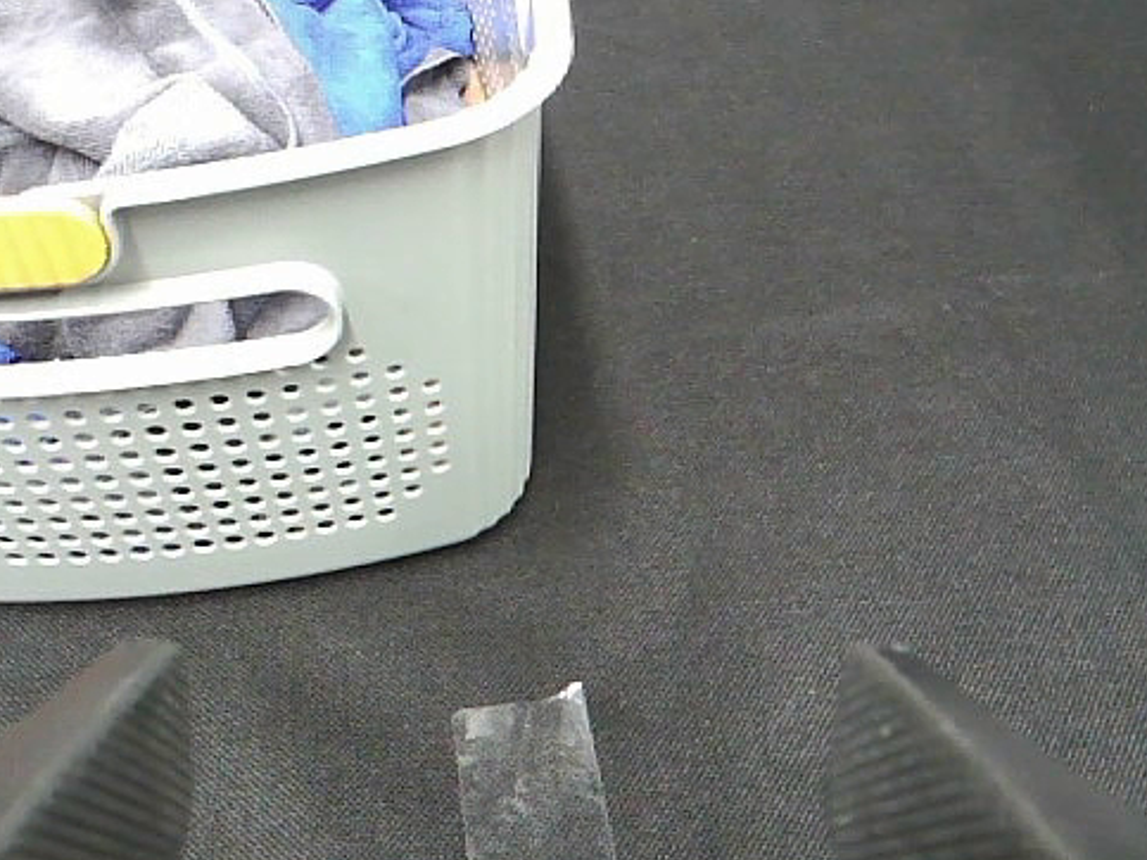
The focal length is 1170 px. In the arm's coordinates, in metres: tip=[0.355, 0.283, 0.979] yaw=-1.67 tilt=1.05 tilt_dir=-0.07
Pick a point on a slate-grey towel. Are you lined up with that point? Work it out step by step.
Slate-grey towel: at (93, 58)
Where the gripper would land if lowered vertically: below the image
Gap right in the image ≈ -0.161 m
Gap up in the image ≈ 0.334 m
Image right, in the arm's axes = (cos(yaw), sin(yaw)) = (cos(-1.67), sin(-1.67)) = (-0.099, -0.995)
Image up, in the arm's axes = (-sin(yaw), cos(yaw)) = (0.995, -0.099)
Move = gap right × image right + gap up × image up = -0.161 × (-0.099, -0.995) + 0.334 × (0.995, -0.099) = (0.348, 0.127) m
Goal = tip + move = (0.355, 0.283) + (0.348, 0.127) = (0.703, 0.410) m
Distance to move = √(0.348² + 0.127²) = 0.370 m
Lined up (within 0.02 m)? 0.370 ≥ 0.02, so no
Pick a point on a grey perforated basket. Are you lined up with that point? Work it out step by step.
Grey perforated basket: at (212, 462)
Where the gripper would land if lowered vertically: below the image
Gap right in the image ≈ -0.097 m
Gap up in the image ≈ 0.166 m
Image right, in the arm's axes = (cos(yaw), sin(yaw)) = (cos(-1.67), sin(-1.67)) = (-0.099, -0.995)
Image up, in the arm's axes = (-sin(yaw), cos(yaw)) = (0.995, -0.099)
Move = gap right × image right + gap up × image up = -0.097 × (-0.099, -0.995) + 0.166 × (0.995, -0.099) = (0.175, 0.080) m
Goal = tip + move = (0.355, 0.283) + (0.175, 0.080) = (0.530, 0.363) m
Distance to move = √(0.175² + 0.080²) = 0.192 m
Lined up (within 0.02 m)? 0.192 ≥ 0.02, so no
